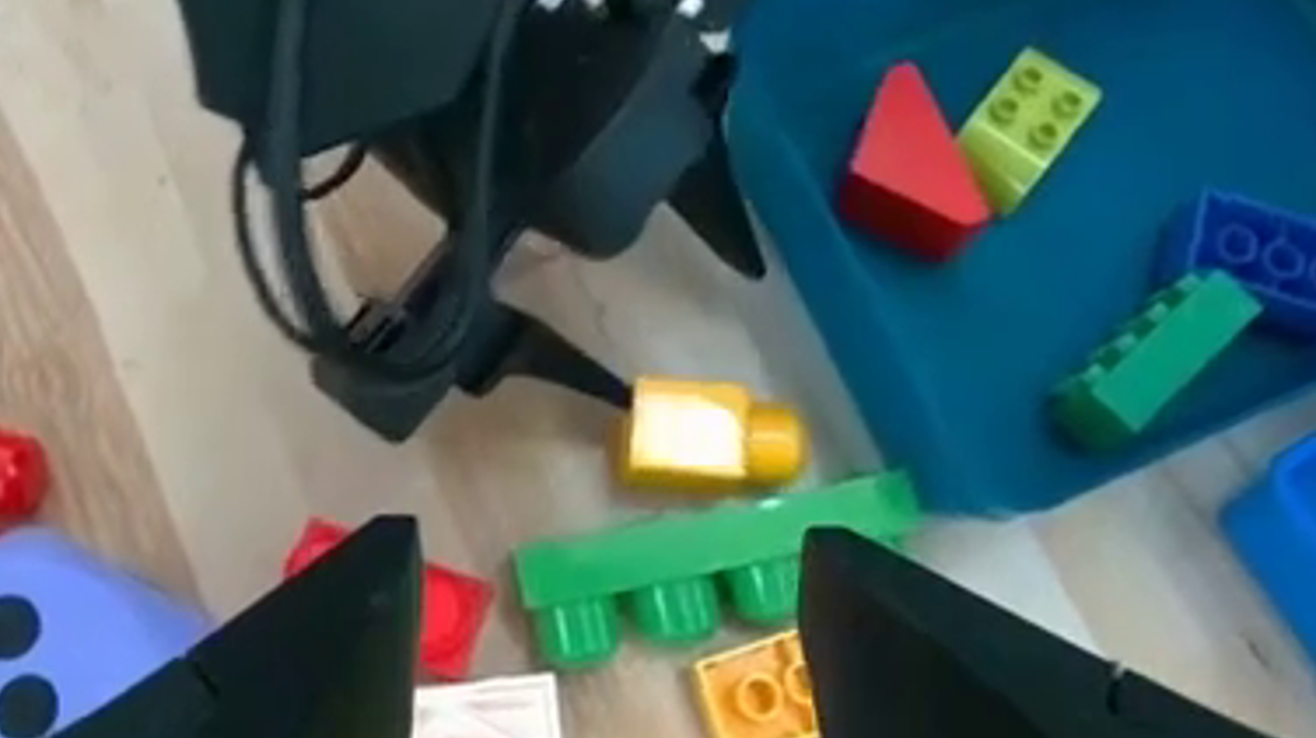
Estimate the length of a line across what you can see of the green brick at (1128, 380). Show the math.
True span ≈ 7.1 cm
Edges: (1073, 436), (1229, 280)
Apparent span = √((1229 − 1073)² + (436 − 280)²) = 221 px
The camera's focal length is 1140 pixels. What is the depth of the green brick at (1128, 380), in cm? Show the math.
Distance from the camera = focal length × true span ÷ apparent span = 1140 × 7.1 ÷ 221 = 36.6 cm
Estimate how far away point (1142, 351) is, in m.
0.367
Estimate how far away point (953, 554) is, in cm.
38.1
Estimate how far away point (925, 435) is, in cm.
34.1
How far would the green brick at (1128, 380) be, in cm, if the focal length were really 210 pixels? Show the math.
Distance from the camera = focal length × true span ÷ apparent span = 210 × 7.1 ÷ 221 = 6.7 cm
